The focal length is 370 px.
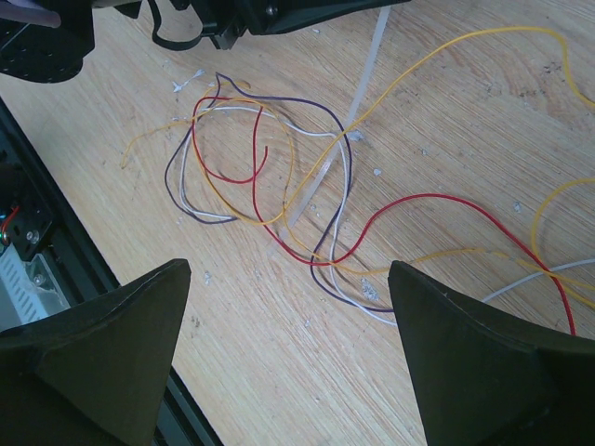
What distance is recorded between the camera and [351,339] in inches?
9.96

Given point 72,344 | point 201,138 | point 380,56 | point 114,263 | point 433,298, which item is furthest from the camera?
point 114,263

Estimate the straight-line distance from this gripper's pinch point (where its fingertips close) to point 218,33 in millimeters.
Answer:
129

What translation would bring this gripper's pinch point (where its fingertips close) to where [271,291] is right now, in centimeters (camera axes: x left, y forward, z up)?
(1.7, 13.7, -3.4)

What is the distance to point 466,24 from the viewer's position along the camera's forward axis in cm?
25.5

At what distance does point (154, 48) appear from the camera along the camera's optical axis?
39.6 cm

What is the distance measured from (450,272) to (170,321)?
0.583 feet

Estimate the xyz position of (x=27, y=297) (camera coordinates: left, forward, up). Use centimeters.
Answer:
(31.0, 41.1, -8.3)

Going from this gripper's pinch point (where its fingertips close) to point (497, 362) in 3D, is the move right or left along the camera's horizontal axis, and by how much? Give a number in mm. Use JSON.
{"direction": "right", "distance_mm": 45}

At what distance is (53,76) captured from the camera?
25.4 centimetres

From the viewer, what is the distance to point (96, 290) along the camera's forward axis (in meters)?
0.368

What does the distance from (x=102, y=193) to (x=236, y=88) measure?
18.9 cm

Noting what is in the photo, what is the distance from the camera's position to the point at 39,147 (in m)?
0.462

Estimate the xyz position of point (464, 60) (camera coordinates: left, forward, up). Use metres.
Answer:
(-0.115, 0.251, 0.114)

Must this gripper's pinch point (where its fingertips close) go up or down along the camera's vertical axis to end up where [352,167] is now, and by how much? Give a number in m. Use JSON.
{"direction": "up", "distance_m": 0.061}

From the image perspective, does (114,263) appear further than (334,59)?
Yes

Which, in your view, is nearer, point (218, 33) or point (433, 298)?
point (433, 298)

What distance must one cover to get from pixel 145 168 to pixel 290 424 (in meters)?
0.273

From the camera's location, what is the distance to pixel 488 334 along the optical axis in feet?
0.252

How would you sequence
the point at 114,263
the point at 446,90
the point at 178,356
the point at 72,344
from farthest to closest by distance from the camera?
the point at 114,263 → the point at 178,356 → the point at 446,90 → the point at 72,344

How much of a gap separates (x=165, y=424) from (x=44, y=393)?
0.941 feet

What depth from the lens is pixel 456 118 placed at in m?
0.248

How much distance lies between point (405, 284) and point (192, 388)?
242 mm

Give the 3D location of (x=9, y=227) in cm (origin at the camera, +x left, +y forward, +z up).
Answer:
(35.1, 43.7, -0.2)

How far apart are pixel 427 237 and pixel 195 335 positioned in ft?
0.672

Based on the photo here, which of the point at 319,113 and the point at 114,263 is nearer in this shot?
the point at 319,113

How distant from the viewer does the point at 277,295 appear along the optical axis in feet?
0.928
